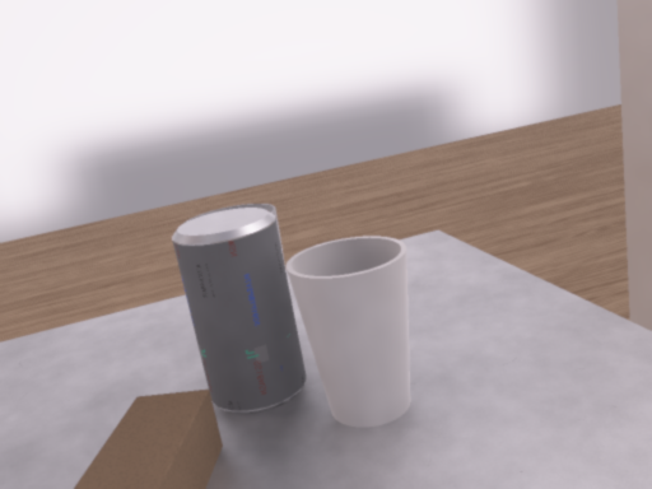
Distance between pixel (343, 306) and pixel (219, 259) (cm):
8.4
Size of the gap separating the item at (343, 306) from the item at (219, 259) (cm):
1.5
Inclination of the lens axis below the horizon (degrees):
17
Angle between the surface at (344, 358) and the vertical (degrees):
6
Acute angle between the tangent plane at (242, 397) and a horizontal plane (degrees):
90
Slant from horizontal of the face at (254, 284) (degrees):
90
